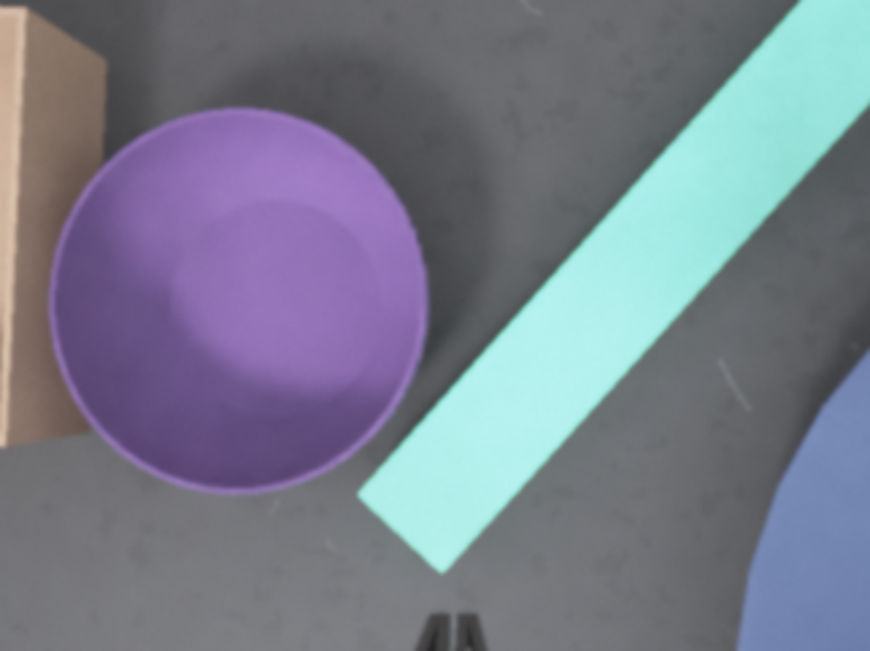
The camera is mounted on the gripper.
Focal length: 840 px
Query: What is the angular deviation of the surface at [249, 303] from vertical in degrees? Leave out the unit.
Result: 90
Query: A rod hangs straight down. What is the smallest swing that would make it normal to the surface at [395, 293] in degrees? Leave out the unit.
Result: 40
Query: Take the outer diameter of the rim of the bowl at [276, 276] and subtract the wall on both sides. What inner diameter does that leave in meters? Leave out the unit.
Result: 0.093
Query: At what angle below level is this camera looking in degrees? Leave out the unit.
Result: 81
